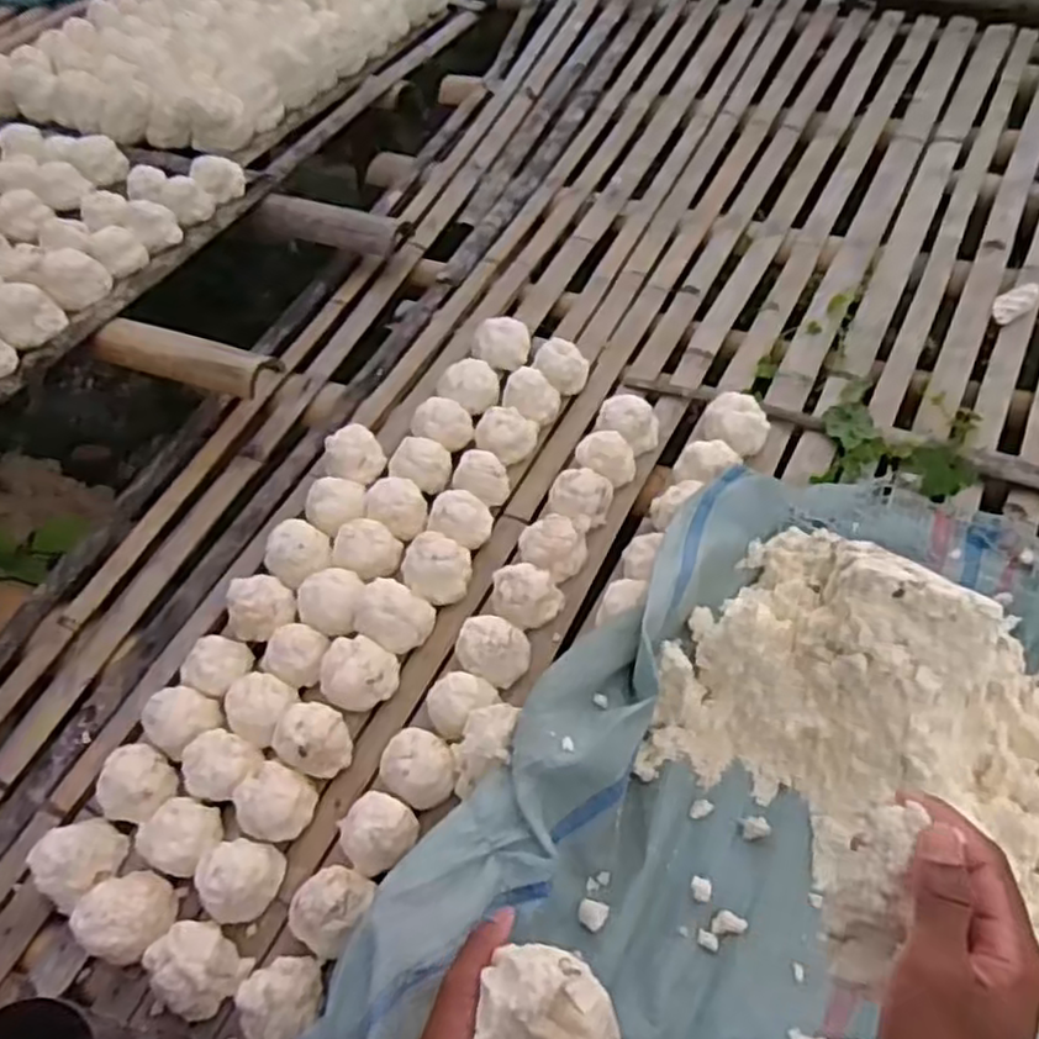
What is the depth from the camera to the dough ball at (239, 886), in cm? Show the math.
Edges: (193, 878), (284, 878)
True size across the line of sight ≈ 8.0 cm
Apparent size = 284 - 193 = 91 px
Focal length ≈ 860 px
Distance from the camera = focal length * true size / apparent size = 860 * 8.0 / 91 = 75.6 cm
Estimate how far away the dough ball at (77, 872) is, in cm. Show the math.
Edges: (38, 891), (113, 825)
True size across the line of sight ≈ 9.2 cm
Apparent size = sqrt((113 - 38)^2 + (891 - 825)^2) = 100 px
Distance from the camera = focal length * true size / apparent size = 860 * 9.2 / 100 = 79.1 cm
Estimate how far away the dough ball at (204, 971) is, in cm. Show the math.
Edges: (221, 930), (157, 1000)
True size across the line of sight ≈ 7.9 cm
Apparent size = sqrt((221 - 157)^2 + (1000 - 930)^2) = 95 px
Distance from the camera = focal length * true size / apparent size = 860 * 7.9 / 95 = 71.5 cm
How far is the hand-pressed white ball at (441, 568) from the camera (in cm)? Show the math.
Edges: (407, 548), (467, 589)
True size across the line of sight ≈ 8.0 cm
Apparent size = sqrt((467 - 407)^2 + (589 - 548)^2) = 73 px
Distance from the camera = focal length * true size / apparent size = 860 * 8.0 / 73 = 94.2 cm
